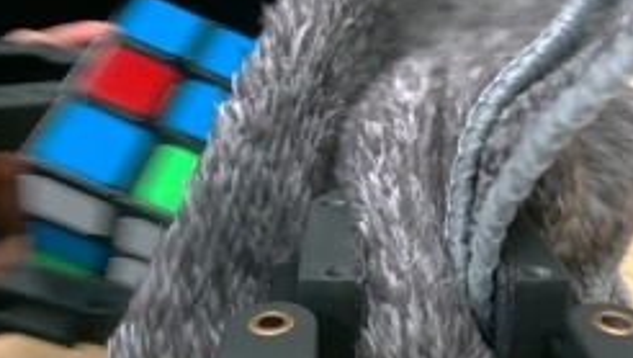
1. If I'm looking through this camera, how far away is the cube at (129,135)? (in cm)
about 16.5 cm
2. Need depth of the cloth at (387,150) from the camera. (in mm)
about 92 mm
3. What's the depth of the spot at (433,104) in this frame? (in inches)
about 3.7 in
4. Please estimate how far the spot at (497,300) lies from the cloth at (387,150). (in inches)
about 1.2 in
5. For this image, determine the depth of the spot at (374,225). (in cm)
about 8.5 cm
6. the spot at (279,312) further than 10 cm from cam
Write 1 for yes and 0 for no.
0
